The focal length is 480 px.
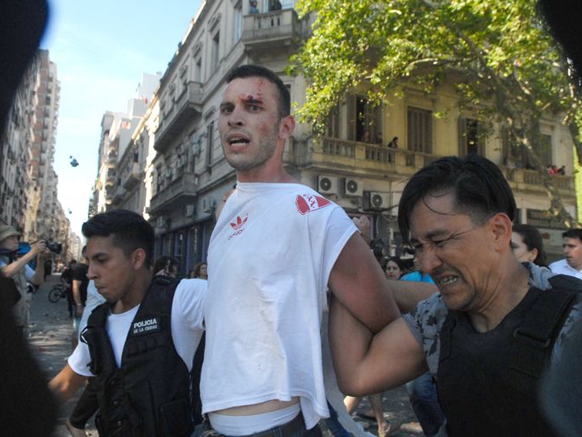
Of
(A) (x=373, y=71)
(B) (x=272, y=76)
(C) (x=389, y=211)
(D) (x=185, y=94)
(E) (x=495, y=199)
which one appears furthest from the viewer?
(D) (x=185, y=94)

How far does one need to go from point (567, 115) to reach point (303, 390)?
909cm

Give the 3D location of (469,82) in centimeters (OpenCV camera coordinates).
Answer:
(552, -421, 1470)

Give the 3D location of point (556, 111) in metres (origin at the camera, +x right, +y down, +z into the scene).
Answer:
(6.05, -2.44, 10.78)

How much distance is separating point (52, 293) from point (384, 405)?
63.0 ft

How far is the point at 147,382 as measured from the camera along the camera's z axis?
202 cm

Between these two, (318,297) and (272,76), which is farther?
(272,76)

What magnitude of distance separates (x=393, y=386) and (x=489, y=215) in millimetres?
592

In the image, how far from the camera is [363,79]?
13.8 meters

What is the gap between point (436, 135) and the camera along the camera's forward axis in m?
16.3

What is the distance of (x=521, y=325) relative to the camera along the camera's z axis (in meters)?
1.13

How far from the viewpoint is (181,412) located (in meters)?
2.03

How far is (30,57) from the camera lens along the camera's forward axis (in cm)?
64

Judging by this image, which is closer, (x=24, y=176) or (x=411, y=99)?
(x=24, y=176)

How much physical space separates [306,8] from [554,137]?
1219 cm

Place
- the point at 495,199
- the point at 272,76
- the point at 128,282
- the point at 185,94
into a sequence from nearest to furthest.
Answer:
the point at 495,199 → the point at 272,76 → the point at 128,282 → the point at 185,94

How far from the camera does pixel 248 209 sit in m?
1.71

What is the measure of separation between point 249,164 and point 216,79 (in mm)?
18099

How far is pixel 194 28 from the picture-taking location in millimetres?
22450

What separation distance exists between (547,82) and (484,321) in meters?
11.0

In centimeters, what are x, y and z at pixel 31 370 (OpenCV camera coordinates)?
(-38, 22, 70)

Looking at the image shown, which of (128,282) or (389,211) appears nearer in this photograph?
(128,282)

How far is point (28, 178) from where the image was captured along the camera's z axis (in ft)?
9.47
